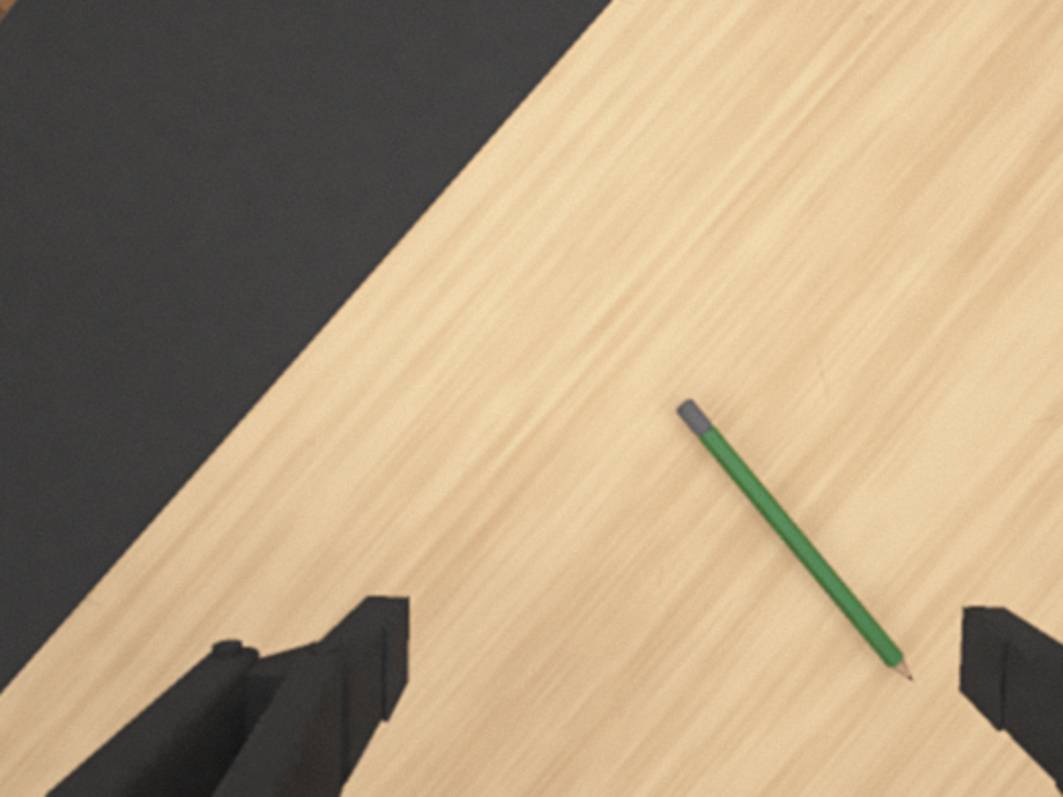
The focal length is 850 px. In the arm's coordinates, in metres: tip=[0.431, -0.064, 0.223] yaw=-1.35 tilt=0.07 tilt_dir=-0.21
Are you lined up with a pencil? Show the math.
Pencil: pixel (792, 537)
Going straight down, the gripper lands at: (636, 522)
Gap right in the picture: about 0.054 m
Gap up in the picture: about -0.003 m
Picture right, in the arm's axes = (cos(yaw), sin(yaw)) = (cos(-1.35), sin(-1.35)) = (0.219, -0.976)
Picture up, in the arm's axes = (-sin(yaw), cos(yaw)) = (0.976, 0.219)
Move = gap right * picture right + gap up * picture up = 0.054 * (0.219, -0.976) + (-0.003) * (0.976, 0.219) = (0.009, -0.053) m
Target = tip + move = (0.431, -0.064) + (0.009, -0.053) = (0.440, -0.117) m
Length of the move = sqrt(0.009^2 + (-0.053)^2) = 0.054 m
Lined up (within 0.02 m)? 0.054 >= 0.02, so no
